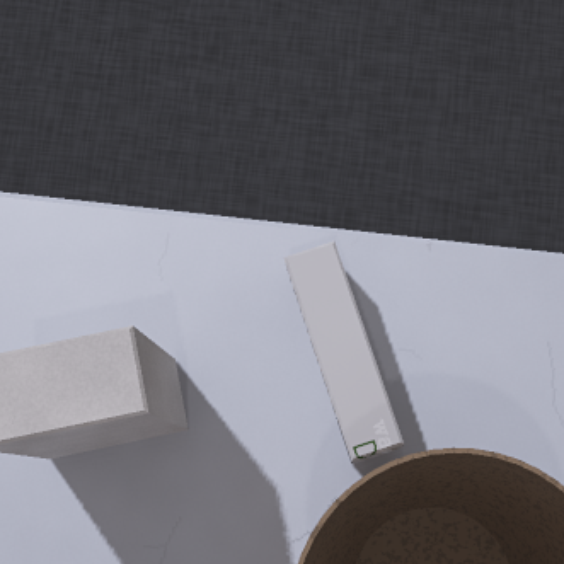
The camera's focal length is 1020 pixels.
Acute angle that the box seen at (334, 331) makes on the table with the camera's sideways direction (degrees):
72°
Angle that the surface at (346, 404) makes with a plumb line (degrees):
89°
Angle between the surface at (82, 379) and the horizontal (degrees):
0°
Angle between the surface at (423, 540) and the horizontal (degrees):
0°
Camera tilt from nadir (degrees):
13°
